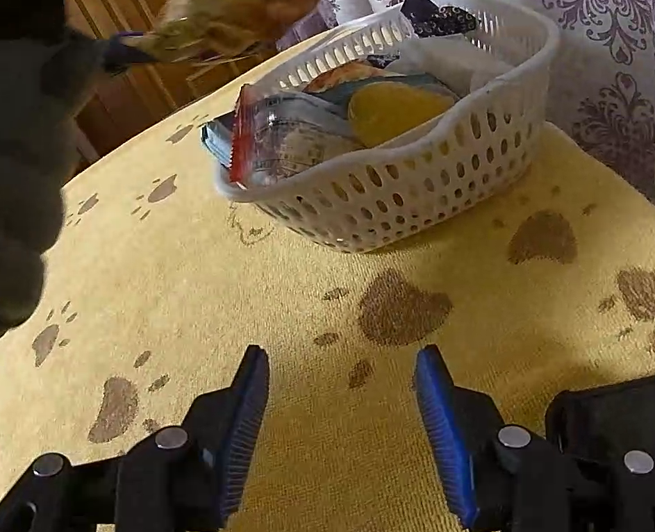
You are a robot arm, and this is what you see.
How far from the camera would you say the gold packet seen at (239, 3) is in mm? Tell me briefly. Looks like 142 millimetres.
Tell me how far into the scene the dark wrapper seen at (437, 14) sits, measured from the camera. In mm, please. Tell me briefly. It's roughly 215 millimetres from the lens.
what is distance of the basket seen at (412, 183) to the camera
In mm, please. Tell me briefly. Close to 158 millimetres.
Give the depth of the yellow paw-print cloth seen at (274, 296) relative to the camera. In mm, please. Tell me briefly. It's 221 millimetres away.
